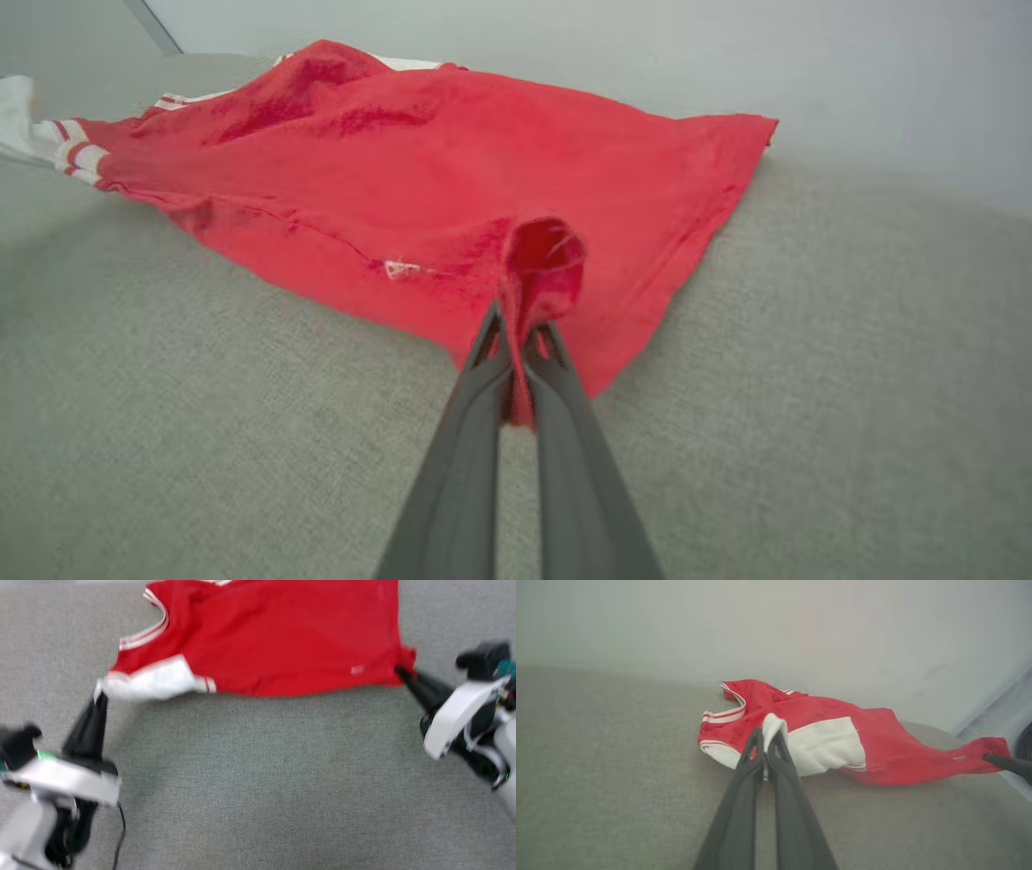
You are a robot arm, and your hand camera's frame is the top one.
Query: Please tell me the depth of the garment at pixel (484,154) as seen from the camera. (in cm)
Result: It's roughly 26.7 cm from the lens.
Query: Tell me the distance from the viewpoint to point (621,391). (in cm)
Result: Estimated at 17.4 cm.
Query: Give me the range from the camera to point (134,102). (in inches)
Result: 17.6 in or so.
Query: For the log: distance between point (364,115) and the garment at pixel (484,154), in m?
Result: They're about 0.105 m apart.
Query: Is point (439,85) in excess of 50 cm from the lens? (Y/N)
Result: N.
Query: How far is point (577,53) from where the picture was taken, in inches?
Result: Depth: 16.2 in.
